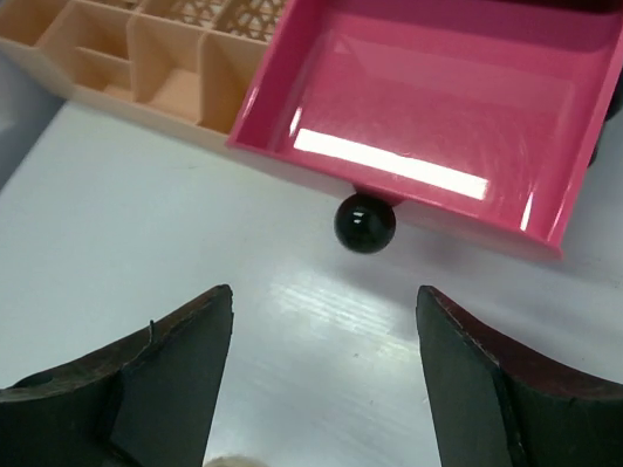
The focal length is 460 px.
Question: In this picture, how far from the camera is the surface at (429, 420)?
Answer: 29.4 cm

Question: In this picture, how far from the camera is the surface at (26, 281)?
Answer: 43.3 cm

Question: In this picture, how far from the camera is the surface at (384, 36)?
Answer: 26.4 cm

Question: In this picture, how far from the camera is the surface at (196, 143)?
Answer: 43.5 cm

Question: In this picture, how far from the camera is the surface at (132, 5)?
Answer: 48.8 cm

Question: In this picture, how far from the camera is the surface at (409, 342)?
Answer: 31.8 cm

